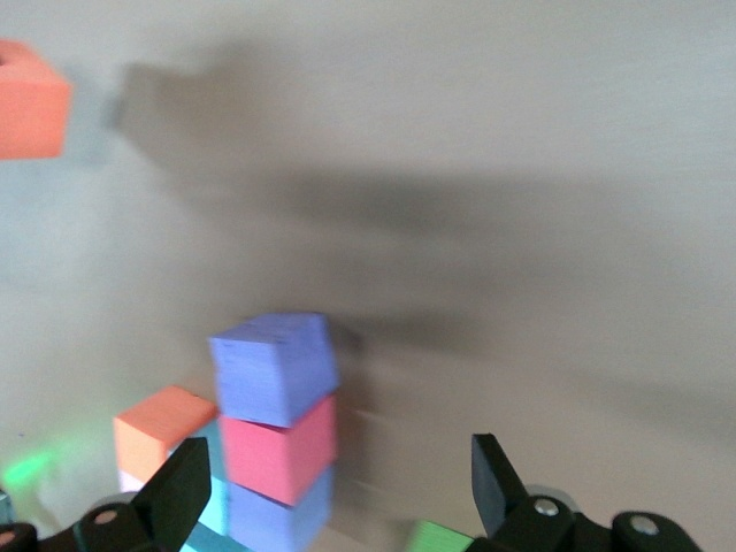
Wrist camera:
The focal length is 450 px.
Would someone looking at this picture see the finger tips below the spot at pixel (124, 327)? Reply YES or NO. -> YES.
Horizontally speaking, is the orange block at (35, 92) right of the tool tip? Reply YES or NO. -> NO
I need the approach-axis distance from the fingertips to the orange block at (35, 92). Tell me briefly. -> About 0.163 meters.
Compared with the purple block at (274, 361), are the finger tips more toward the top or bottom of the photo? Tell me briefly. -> The finger tips are closer to the bottom edge than the purple block at (274, 361).
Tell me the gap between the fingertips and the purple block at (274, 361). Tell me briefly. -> 0.118 meters in a straight line.
